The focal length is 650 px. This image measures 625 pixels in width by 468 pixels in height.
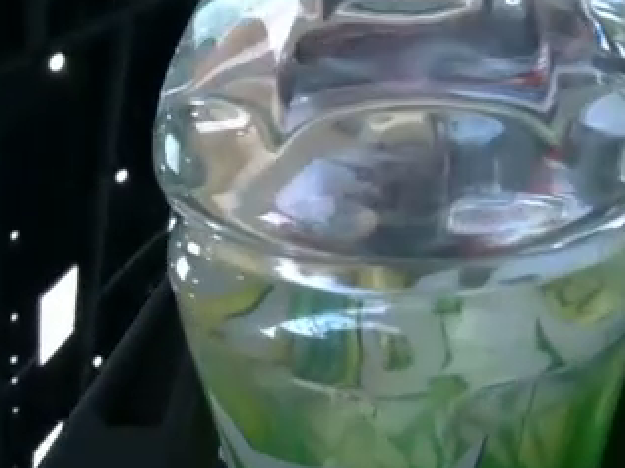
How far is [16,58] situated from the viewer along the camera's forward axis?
3123mm

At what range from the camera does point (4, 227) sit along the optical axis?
344.3 cm

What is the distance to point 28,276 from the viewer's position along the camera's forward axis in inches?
144.68

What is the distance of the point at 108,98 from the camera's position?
143.52 inches

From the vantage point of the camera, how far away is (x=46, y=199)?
3589mm

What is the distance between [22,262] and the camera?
362.1 centimetres
